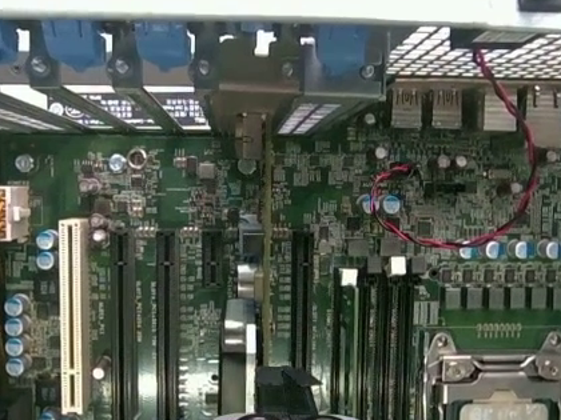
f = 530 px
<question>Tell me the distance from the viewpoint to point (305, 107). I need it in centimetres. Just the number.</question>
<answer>15.5</answer>
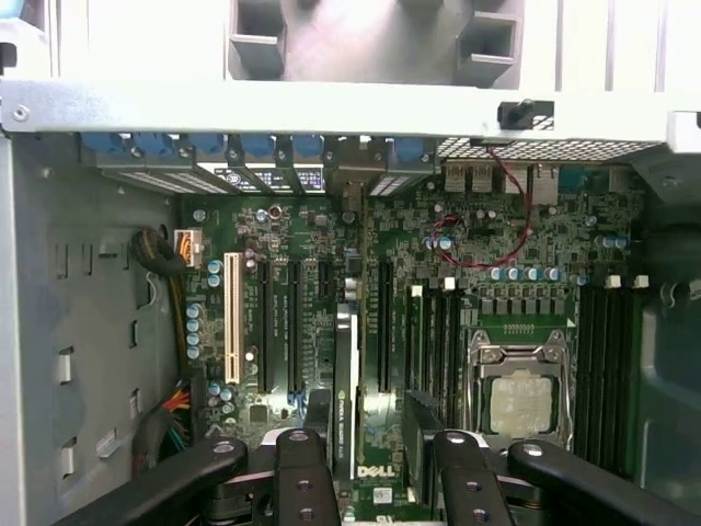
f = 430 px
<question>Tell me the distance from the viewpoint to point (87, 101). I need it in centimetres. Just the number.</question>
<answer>13.8</answer>
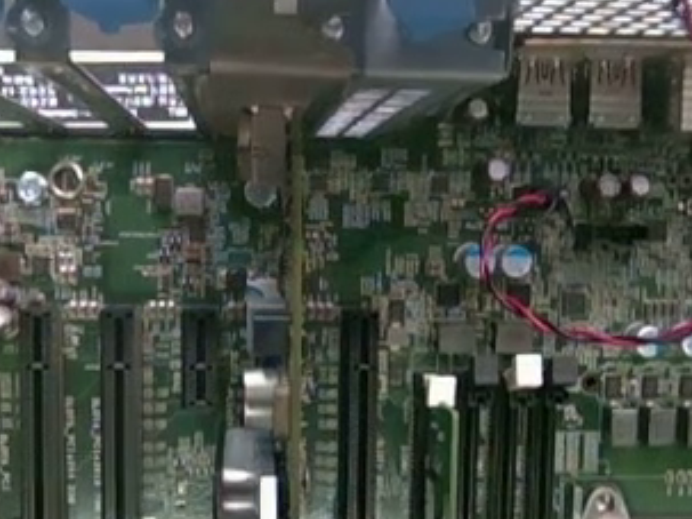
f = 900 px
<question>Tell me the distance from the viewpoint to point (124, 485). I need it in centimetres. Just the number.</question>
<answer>23.1</answer>
